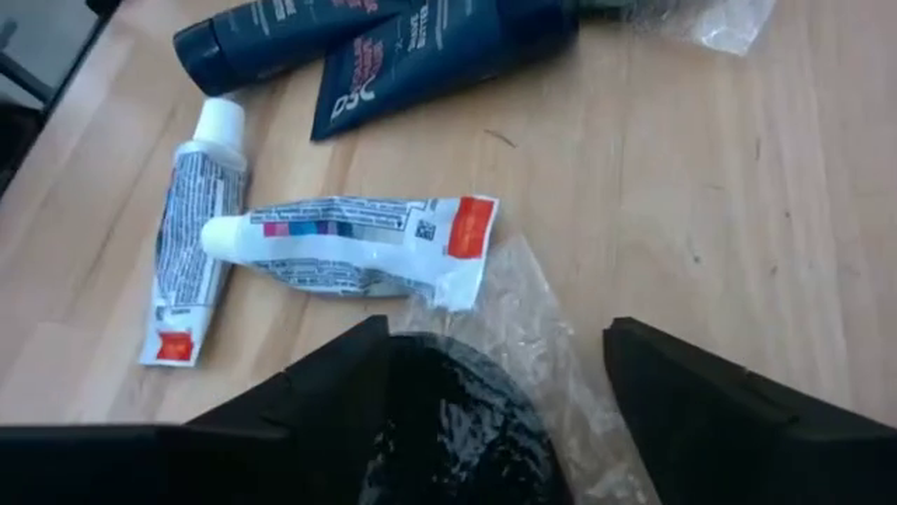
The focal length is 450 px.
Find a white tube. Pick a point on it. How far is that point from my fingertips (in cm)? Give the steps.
Where the fingertips would meet: at (493, 332), depth: about 10.9 cm
White tube: at (206, 188), depth: about 16.0 cm
Ahead = object depth - fingertip depth = 16.0 - 10.9 = 5.1 cm
Right of the fingertips: about -9.7 cm
Down from the fingertips: about -4.2 cm
Distance = sqrt(ahead^2 + right^2 + down^2) = sqrt(5.1^2 + (-9.7)^2 + (-4.2)^2) = 11.7 cm
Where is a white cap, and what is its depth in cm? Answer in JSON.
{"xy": [222, 118], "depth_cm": 17.0}
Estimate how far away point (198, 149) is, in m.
0.163
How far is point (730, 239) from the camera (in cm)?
10.8
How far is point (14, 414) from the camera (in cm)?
17.5
